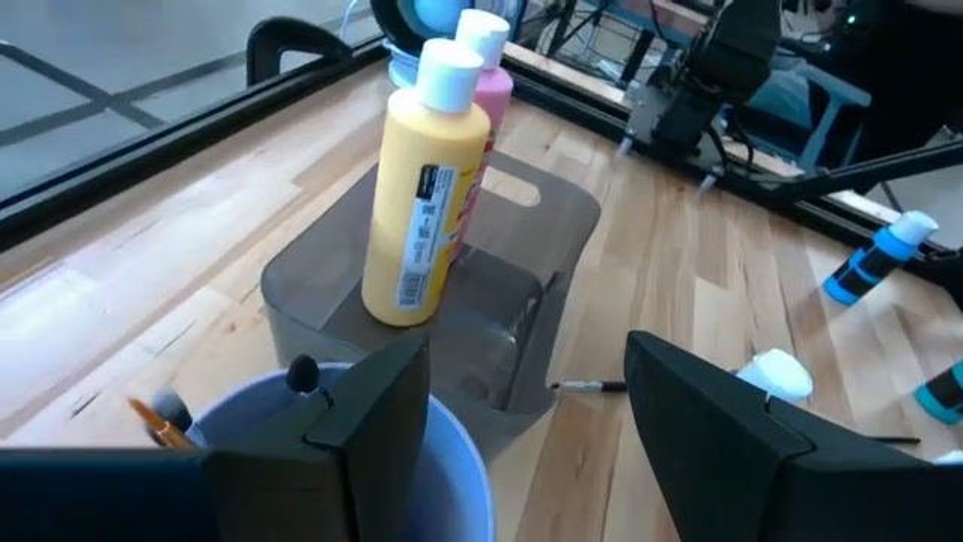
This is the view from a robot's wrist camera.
Image question: is the white cap at (x=483, y=27) up or down from the yellow bottle at (x=437, y=125)?
a. down
b. up
b
Which sideways direction is toward the yellow bottle at (x=437, y=125) for the gripper, left or right?
a. left
b. right
a
Can you tell if the white cap at (x=483, y=27) is to the left of your hand?
a. Yes
b. No
a
